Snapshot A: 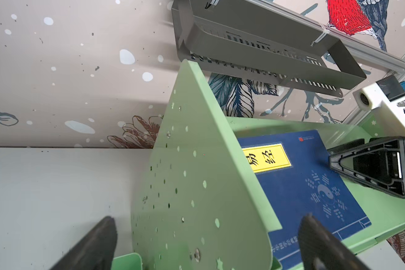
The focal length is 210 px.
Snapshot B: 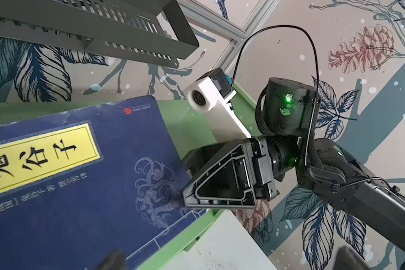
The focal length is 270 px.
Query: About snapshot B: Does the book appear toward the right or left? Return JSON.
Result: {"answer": "left"}
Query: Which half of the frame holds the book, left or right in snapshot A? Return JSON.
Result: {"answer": "right"}
